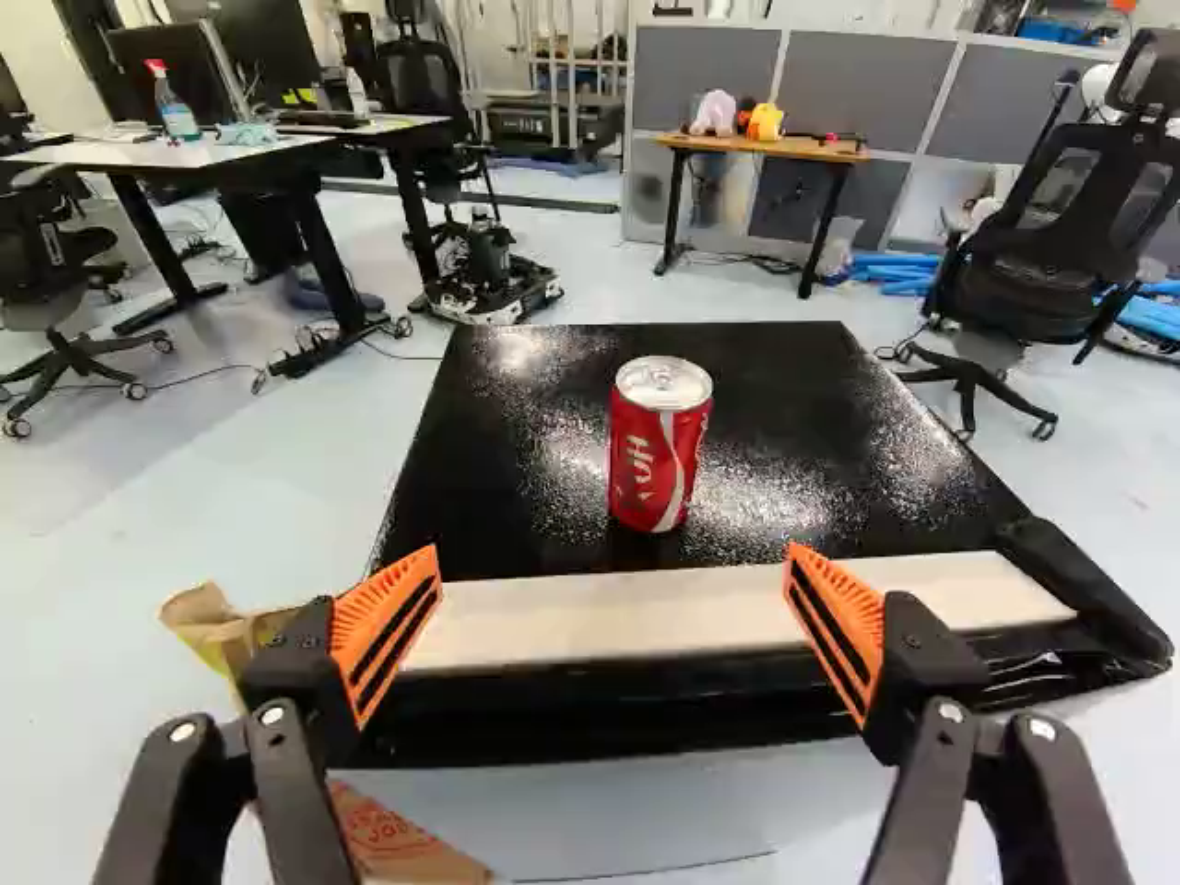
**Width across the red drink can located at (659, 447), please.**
Roughly 5.7 centimeters.

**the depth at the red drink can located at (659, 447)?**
24.6 centimeters, roughly.

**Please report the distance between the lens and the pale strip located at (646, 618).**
Its depth is about 25.4 centimeters.

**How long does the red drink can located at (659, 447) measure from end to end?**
I'd say 11.6 centimeters.

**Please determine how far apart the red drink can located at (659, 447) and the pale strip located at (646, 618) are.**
That's roughly 9.9 centimeters.

